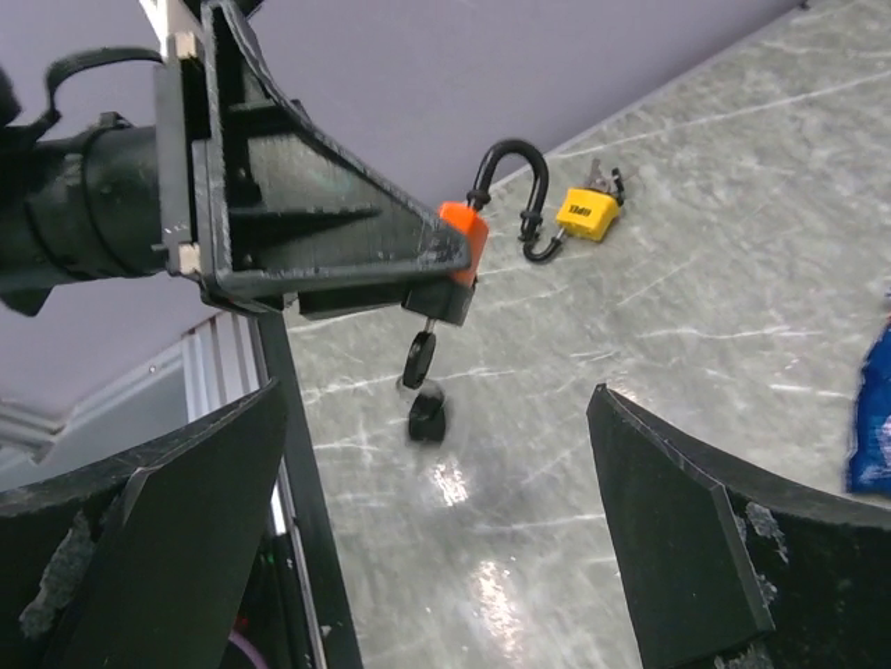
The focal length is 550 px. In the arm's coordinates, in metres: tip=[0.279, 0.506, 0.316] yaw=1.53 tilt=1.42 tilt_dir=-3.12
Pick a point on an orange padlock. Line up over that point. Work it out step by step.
Orange padlock: pixel (475, 245)
Spot straight below the gripper: (600, 557)
Error right in the picture ≈ 0.004 m
Error up in the picture ≈ 0.069 m
Picture right, in the arm's axes = (cos(yaw), sin(yaw)) = (cos(1.53), sin(1.53)) = (0.041, 0.999)
Picture up, in the arm's axes = (-sin(yaw), cos(yaw)) = (-0.999, 0.041)
Move = error right * picture right + error up * picture up = 0.004 * (0.041, 0.999) + 0.069 * (-0.999, 0.041) = (-0.069, 0.007) m
New position = tip + move = (0.279, 0.506) + (-0.069, 0.007) = (0.210, 0.513) m
Length of the move = sqrt((-0.069)^2 + 0.007^2) = 0.069 m
Lined up before moving (within 0.02 m)? 0.069 >= 0.02, so no
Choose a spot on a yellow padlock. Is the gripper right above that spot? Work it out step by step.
Yellow padlock: pixel (585, 212)
Spot straight below the gripper: (600, 557)
Error right in the picture ≈ 0.027 m (as if seen from straight overhead; perspective puts the point's pixel left of the landing spot)
Error up in the picture ≈ 0.286 m
Picture right, in the arm's axes = (cos(yaw), sin(yaw)) = (cos(1.53), sin(1.53)) = (0.041, 0.999)
Picture up, in the arm's axes = (-sin(yaw), cos(yaw)) = (-0.999, 0.041)
Move = error right * picture right + error up * picture up = 0.027 * (0.041, 0.999) + 0.286 * (-0.999, 0.041) = (-0.285, 0.039) m
New position = tip + move = (0.279, 0.506) + (-0.285, 0.039) = (-0.006, 0.545) m
Length of the move = sqrt((-0.285)^2 + 0.039^2) = 0.288 m
Lined up (within 0.02 m)? 0.288 >= 0.02, so no
